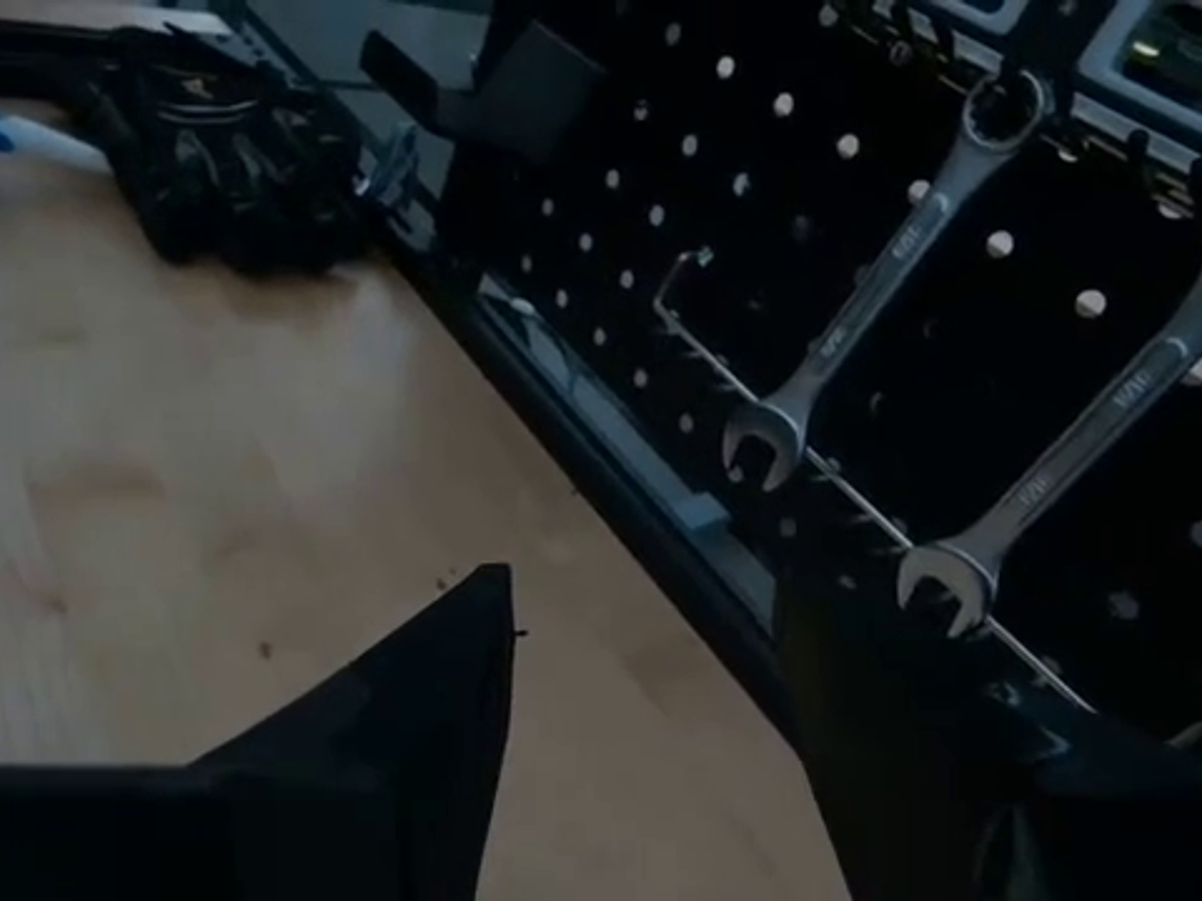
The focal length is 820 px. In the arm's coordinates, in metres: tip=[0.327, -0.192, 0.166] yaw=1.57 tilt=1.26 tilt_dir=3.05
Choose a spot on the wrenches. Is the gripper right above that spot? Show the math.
Wrenches: pixel (1058, 476)
Going straight down, the gripper lands: below the image
Offset right in the image ≈ 0.138 m
Offset up in the image ≈ 0.097 m
Image right, in the arm's axes = (cos(yaw), sin(yaw)) = (cos(1.57), sin(1.57)) = (0.001, 1.000)
Image up, in the arm's axes = (-sin(yaw), cos(yaw)) = (-1.000, 0.001)
Move = offset right · image right + offset up · image up = 0.138 · (0.001, 1.000) + 0.097 · (-1.000, 0.001) = (-0.097, 0.138) m
Target = tip + move = (0.327, -0.192) + (-0.097, 0.138) = (0.230, -0.054) m
Distance to move = √((-0.097)² + 0.138²) = 0.169 m
Lined up (within 0.02 m)? 0.169 ≥ 0.02, so no
